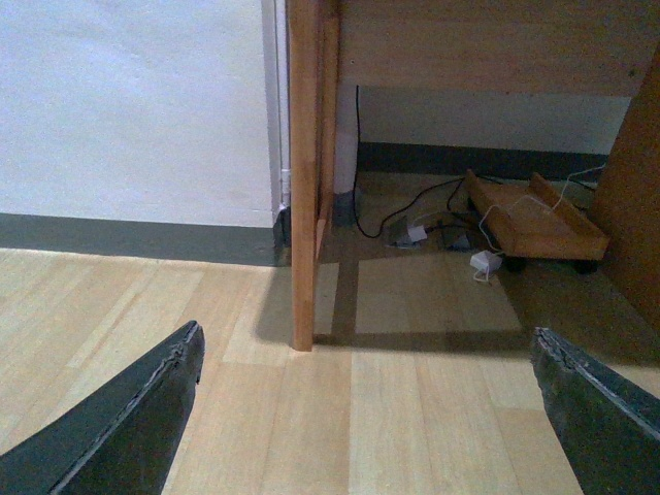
Is the spot at pixel (234, 273) farther from the camera than the spot at pixel (251, 322)? Return a boolean.
true
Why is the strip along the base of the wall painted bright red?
The strip along the base of the wall is dark grey, not bright red.
What's the distance from my viewpoint to the plank floor at (392, 414)? No need to be exact.
67 centimeters
what is distance of the spot at pixel (573, 225) to the camera
No need to be exact.
107 centimeters
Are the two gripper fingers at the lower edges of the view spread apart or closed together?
Spread apart
Estimate the camera's range to the spot at pixel (100, 51). No need to be exact.
79 centimeters
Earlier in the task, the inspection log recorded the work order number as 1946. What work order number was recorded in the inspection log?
Work order number 1946
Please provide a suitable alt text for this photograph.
Cables and a low wooden stand rest on the floor beneath a piece of wooden furniture.
